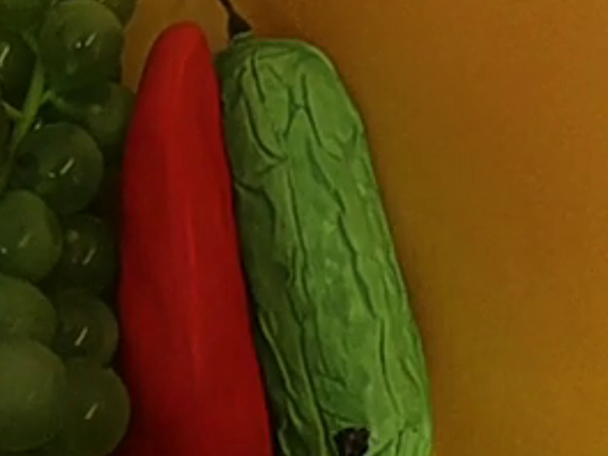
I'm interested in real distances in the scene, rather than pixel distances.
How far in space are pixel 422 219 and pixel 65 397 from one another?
0.095m

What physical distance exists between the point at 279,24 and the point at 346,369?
0.090 metres

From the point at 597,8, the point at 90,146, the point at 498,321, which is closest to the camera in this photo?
the point at 597,8

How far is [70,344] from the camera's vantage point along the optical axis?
136 millimetres

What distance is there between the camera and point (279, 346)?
0.547ft

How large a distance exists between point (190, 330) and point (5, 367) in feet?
0.138

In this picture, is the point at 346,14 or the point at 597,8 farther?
the point at 346,14

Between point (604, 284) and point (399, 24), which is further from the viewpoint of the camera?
point (399, 24)

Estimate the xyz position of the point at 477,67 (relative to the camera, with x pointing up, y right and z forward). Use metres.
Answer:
(0.032, 0.035, 0.152)

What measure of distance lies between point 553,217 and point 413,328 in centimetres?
4.6

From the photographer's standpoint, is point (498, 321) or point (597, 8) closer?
point (597, 8)

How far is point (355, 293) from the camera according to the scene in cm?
16.5

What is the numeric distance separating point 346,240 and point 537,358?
49 mm

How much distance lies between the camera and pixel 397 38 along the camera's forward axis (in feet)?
0.545

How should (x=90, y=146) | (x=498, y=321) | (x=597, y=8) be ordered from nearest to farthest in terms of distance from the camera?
(x=597, y=8) → (x=90, y=146) → (x=498, y=321)

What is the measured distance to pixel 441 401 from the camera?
0.195 meters

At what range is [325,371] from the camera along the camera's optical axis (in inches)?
6.49

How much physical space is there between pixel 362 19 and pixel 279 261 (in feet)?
0.191

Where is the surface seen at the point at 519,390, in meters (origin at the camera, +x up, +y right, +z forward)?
(-0.037, 0.049, 0.171)

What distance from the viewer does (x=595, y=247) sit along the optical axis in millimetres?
143

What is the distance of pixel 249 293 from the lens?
0.553 feet

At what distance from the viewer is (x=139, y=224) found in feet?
0.488

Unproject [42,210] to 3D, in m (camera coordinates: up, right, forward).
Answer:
(0.003, -0.048, 0.137)
